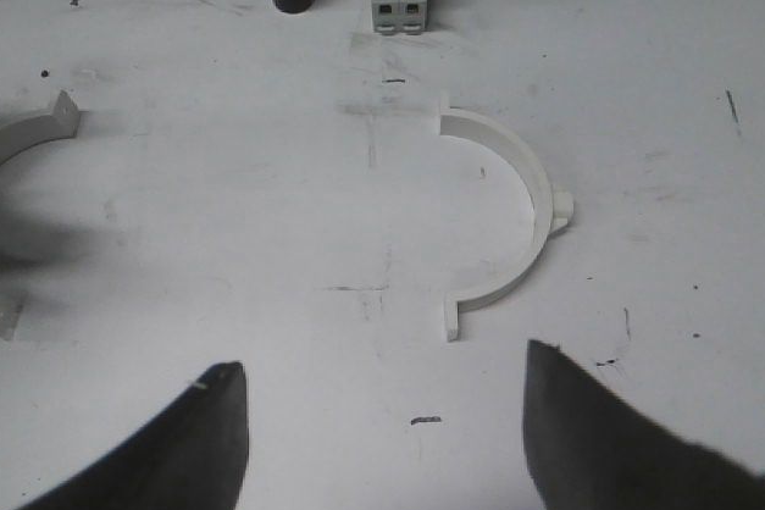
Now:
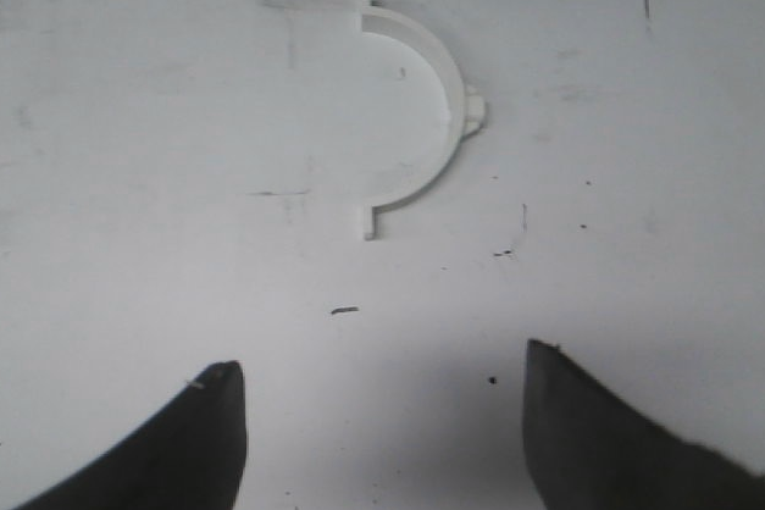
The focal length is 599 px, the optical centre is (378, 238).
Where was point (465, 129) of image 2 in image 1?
[553, 226]
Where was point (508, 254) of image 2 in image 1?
[612, 364]
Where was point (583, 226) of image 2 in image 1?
[696, 335]
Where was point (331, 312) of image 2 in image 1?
[411, 422]
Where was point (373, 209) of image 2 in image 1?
[458, 304]
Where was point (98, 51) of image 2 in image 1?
[185, 153]
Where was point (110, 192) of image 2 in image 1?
[183, 285]
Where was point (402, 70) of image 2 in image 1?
[482, 170]
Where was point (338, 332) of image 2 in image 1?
[418, 446]
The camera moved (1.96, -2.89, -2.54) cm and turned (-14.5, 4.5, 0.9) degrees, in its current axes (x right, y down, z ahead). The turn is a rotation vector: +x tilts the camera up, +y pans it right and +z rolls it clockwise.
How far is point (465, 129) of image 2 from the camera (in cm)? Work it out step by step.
In image 1: (553, 226)
Lens distortion: small
Corrected for the turn = (553, 226) rotated by (14.5, -4.5, -0.9) degrees = (507, 69)
Shift in y = 69 − 129 = -60 px
Pixels from centre = 69 − 238 = -169 px
Depth = (focal length × move down − pixels from centre × move ahead) ÷ shift = (599 × (-2.89) − (-169) × (-2.54)) ÷ (-60) = (-1731.11 − 429.26) ÷ (-60) = -2160.37 ÷ (-60) = 36.0 cm
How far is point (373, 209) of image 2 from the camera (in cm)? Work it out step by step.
In image 1: (458, 304)
Lens distortion: small
Corrected for the turn = (458, 304) rotated by (14.5, -4.5, -0.9) degrees = (410, 151)
Shift in y = 151 − 209 = -58 px
Pixels from centre = 151 − 238 = -87 px
Depth = (focal length × move down − pixels from centre × move ahead) ÷ shift = (599 × (-2.89) − (-87) × (-2.54)) ÷ (-58) = (-1731.11 − 220.98) ÷ (-58) = -1952.09 ÷ (-58) = 33.7 cm
